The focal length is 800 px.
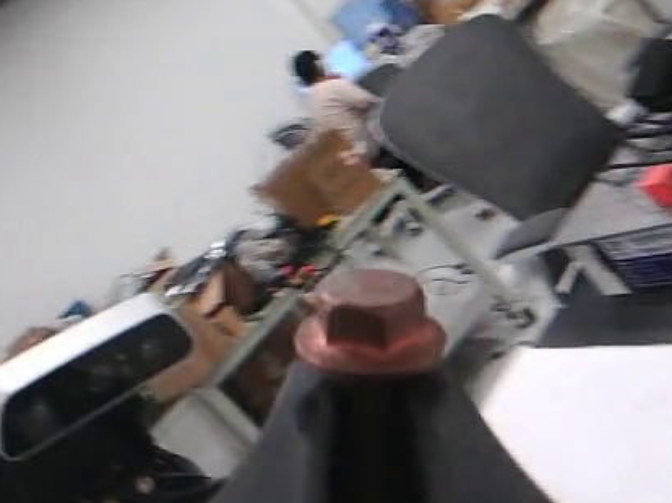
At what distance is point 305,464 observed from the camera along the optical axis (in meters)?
0.084

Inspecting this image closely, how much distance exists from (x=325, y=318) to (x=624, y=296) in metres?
0.802

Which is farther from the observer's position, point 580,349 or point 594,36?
point 594,36

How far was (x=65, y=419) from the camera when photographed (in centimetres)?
28.2

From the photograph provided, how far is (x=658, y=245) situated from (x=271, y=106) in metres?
3.183

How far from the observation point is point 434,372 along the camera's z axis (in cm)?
10.2

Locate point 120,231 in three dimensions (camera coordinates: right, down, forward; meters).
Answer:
(-0.953, -0.093, 3.588)

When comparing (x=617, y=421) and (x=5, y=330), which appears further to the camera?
(x=5, y=330)

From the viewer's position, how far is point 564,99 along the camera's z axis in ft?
5.585

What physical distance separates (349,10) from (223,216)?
123.5 centimetres

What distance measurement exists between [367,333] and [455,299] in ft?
8.784

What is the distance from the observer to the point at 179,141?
3699 millimetres

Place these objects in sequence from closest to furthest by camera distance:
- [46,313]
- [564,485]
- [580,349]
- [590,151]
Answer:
[564,485], [580,349], [590,151], [46,313]

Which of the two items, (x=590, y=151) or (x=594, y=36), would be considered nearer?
(x=590, y=151)

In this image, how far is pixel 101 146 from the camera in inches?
141.23

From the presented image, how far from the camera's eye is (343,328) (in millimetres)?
102

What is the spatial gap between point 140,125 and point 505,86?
2.362 meters

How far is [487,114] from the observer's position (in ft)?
5.294

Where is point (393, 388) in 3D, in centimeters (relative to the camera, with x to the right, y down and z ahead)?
(0.7, 1.7, 10.1)

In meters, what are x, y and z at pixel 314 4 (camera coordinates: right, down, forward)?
(-0.112, -1.248, 3.937)

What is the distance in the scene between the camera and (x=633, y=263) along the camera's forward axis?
86.1 cm

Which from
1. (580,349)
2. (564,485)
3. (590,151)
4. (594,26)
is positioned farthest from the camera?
(594,26)

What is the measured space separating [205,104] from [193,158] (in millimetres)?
265
